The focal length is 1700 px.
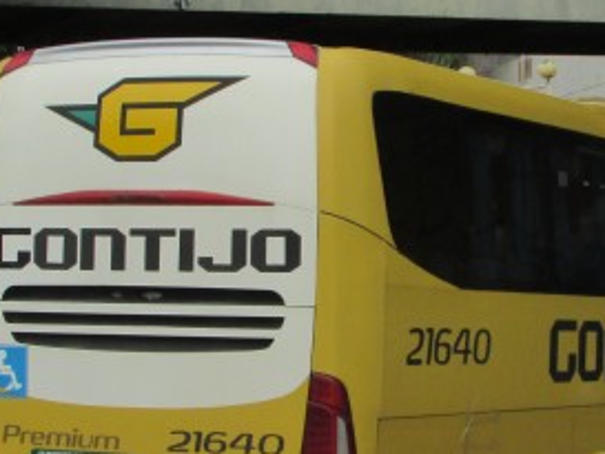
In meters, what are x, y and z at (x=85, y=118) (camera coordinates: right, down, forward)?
(-1.24, -0.62, 9.84)

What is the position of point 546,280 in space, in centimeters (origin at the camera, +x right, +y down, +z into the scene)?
(157, 34, 1089)

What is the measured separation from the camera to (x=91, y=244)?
9.73 m

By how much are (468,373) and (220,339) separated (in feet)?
5.30

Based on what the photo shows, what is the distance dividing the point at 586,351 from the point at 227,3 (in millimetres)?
16431

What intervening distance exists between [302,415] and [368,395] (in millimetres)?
387

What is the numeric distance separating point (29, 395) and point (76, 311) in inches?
22.6

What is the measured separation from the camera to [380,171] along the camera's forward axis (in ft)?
31.3

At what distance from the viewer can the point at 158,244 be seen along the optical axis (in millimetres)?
9557

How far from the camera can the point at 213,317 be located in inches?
369

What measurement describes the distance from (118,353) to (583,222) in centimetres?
348

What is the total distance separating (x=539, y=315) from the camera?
1081 centimetres

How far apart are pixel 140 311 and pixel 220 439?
2.86ft

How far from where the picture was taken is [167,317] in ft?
31.1

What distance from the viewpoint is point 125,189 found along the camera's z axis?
31.6 feet

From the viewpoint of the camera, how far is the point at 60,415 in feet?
31.9

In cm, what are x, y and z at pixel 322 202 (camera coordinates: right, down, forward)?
(11, -13, 924)

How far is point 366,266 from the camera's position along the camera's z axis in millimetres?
9312
